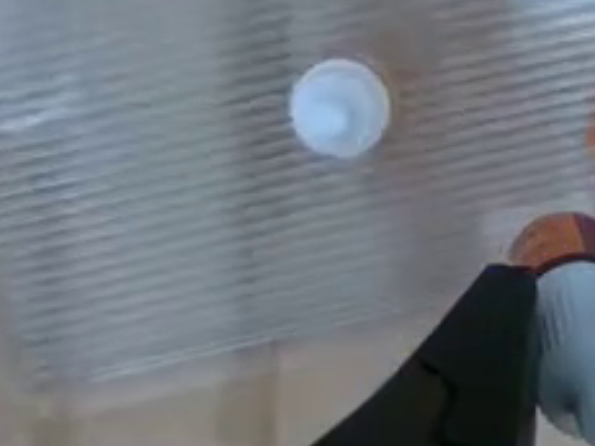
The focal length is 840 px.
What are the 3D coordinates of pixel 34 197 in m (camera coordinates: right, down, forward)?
(-0.055, -0.006, 0.202)

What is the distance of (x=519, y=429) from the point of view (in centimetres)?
6.2

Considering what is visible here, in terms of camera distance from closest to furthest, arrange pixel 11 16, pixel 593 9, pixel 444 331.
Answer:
pixel 444 331 → pixel 593 9 → pixel 11 16

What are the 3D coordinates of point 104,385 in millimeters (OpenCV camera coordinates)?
(-41, 36, 210)

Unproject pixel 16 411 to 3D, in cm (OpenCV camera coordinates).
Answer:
(-6.1, 4.2, 21.4)

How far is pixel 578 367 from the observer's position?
0.276 ft

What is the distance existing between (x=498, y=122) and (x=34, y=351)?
0.381 feet

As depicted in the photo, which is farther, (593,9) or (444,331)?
(593,9)

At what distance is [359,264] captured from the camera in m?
0.194

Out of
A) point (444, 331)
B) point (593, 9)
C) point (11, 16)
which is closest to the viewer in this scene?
point (444, 331)

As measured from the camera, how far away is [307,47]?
18.5 cm

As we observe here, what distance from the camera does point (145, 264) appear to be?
201mm

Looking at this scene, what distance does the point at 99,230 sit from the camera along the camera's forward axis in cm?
20.1

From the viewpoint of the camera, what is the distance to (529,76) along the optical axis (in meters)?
0.179

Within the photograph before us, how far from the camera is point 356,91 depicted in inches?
6.99

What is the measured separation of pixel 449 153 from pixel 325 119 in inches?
1.16

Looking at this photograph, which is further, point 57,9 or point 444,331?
point 57,9

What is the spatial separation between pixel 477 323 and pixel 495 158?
109mm

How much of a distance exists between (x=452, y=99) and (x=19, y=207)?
9.8 cm

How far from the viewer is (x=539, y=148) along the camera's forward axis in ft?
0.597

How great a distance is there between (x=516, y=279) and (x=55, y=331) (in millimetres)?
139

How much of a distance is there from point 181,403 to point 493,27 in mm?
112

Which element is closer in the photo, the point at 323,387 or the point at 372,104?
the point at 372,104
